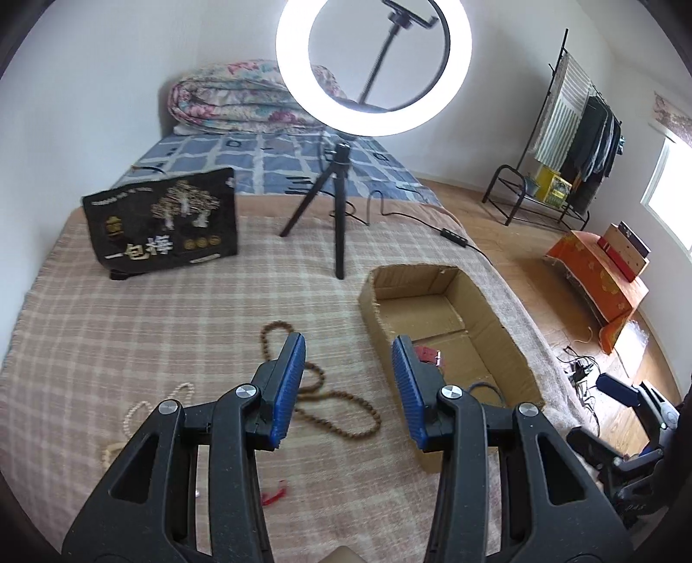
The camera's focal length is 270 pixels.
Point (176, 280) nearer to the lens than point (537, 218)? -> Yes.
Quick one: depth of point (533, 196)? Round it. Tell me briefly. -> 1.70 m or so.
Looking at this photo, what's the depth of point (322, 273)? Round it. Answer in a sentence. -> That's 0.42 m.
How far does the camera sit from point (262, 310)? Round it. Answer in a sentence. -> I'd say 0.34 m.
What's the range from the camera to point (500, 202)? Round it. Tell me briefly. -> 2.00 m.
